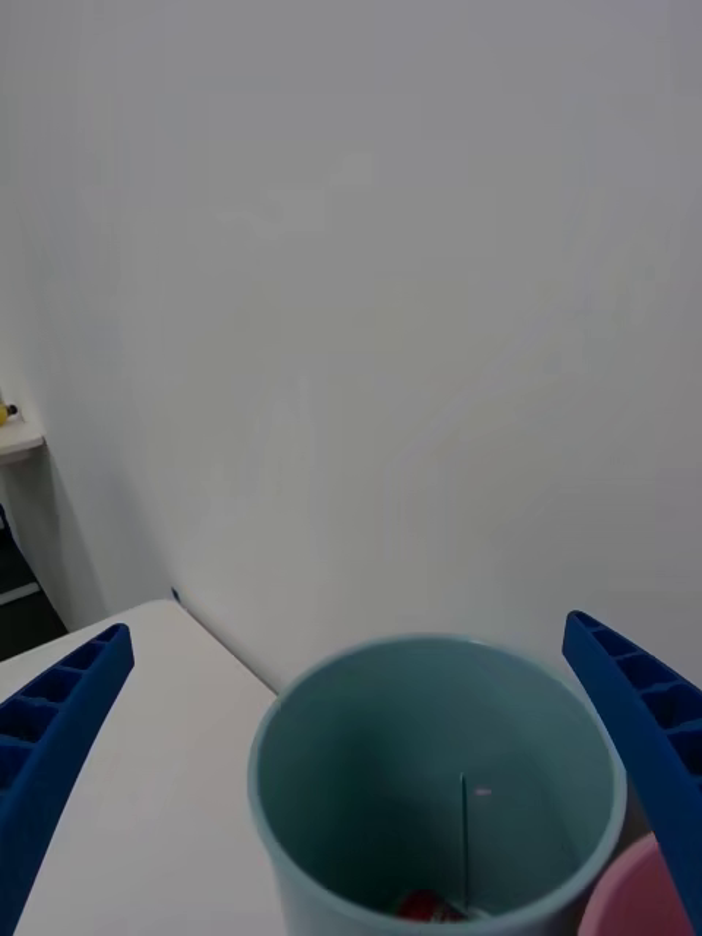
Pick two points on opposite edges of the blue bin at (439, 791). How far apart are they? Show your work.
Actual size ≈ 15.7 cm
Edges: (247, 786), (626, 786)
Apparent size = 626 − 247 = 379 px
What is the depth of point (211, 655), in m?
0.710
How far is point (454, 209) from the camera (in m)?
0.293
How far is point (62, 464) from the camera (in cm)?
132.4
